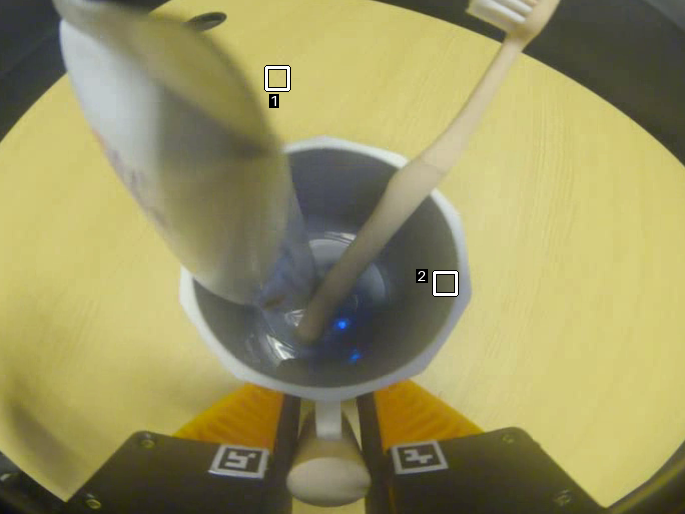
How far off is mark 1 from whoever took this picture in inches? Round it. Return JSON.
{"answer_in": 9}

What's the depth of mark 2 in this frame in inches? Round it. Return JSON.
{"answer_in": 4}

